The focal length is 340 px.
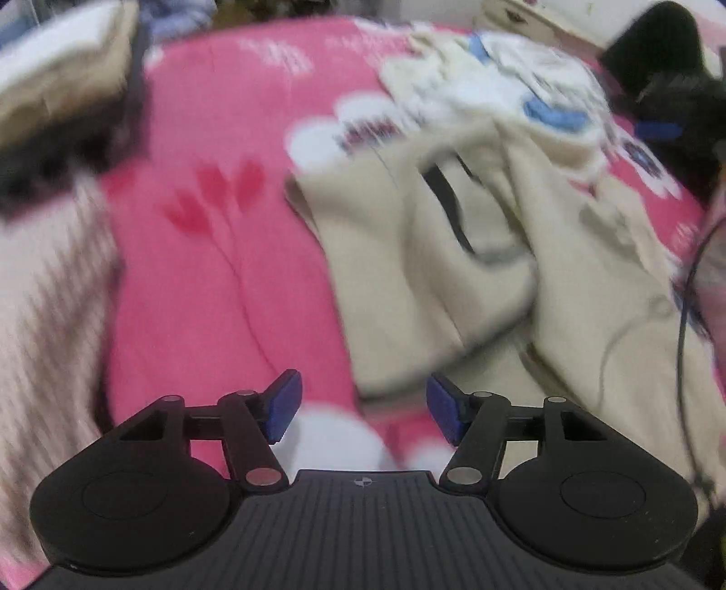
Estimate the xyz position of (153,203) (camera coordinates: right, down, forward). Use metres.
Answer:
(-0.228, -0.107, 0.301)

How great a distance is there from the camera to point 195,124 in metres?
0.36

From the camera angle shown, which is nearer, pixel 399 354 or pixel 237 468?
pixel 237 468

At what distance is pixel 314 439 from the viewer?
226 mm

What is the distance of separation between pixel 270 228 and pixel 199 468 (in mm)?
269

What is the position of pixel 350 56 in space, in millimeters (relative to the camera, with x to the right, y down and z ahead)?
(-29, -430, 481)

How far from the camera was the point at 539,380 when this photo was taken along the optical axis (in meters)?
0.26

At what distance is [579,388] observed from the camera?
0.24 metres

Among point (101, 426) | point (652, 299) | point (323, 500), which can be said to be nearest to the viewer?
point (323, 500)

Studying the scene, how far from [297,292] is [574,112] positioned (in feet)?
1.53

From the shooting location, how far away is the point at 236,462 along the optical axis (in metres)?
0.07

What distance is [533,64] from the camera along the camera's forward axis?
15.33 inches

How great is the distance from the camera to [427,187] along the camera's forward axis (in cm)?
30.7

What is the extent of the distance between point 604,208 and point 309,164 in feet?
1.21

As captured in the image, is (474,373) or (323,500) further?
(474,373)

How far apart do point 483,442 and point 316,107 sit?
0.45m

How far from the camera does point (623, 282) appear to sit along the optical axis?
0.30 metres
